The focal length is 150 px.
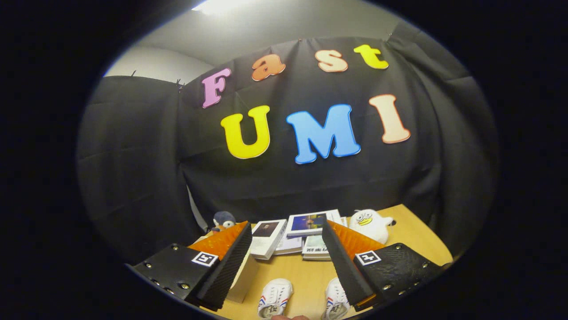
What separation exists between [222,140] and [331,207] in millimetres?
854

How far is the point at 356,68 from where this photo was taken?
2.037 feet

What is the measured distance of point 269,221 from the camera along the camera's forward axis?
693mm

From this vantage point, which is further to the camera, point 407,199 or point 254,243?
point 407,199

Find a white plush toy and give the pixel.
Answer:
[368, 225]

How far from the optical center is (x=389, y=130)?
24.78 inches

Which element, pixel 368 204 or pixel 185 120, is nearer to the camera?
pixel 368 204

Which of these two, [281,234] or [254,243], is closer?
[254,243]

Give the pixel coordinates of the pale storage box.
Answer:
(246, 278)

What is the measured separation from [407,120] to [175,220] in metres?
1.816

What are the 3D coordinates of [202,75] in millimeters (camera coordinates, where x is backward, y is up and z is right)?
(-955, 998, -835)

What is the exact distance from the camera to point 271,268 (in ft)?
1.382

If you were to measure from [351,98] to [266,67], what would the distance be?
0.619 meters

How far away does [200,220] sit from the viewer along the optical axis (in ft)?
3.658

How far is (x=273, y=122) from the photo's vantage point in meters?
0.808

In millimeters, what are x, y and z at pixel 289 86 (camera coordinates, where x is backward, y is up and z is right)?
(-757, 543, 4)

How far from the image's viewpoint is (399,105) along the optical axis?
1.902ft

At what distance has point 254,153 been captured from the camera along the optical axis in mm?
860

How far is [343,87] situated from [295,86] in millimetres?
284
